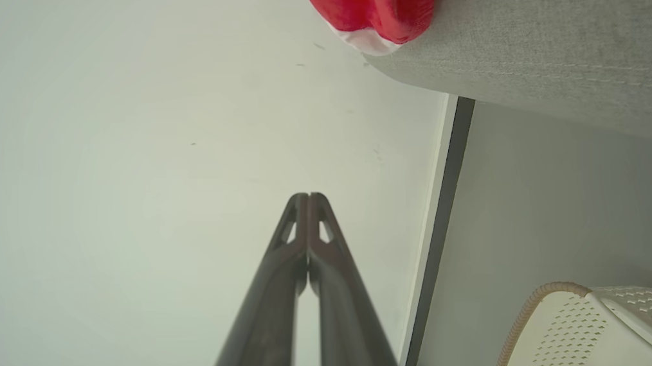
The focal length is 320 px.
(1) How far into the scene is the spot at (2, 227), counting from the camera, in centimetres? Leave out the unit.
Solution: 60.8
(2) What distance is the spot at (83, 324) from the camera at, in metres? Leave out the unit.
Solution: 0.743
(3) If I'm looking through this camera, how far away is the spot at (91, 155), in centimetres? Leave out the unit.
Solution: 59.3
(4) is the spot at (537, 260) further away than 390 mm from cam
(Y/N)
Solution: Y
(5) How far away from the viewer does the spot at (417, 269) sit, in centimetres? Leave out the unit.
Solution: 83.8
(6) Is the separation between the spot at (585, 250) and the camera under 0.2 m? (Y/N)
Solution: N
